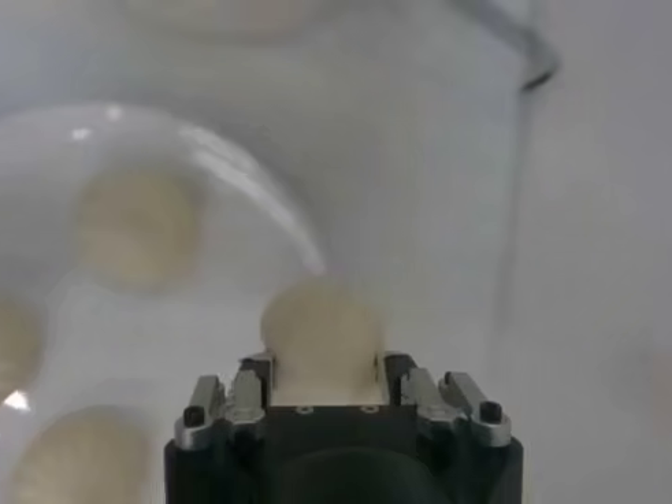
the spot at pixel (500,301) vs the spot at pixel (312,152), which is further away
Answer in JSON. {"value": "spot at pixel (500,301)"}
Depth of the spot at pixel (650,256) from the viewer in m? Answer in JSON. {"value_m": 0.478}
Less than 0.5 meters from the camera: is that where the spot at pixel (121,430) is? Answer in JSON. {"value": true}
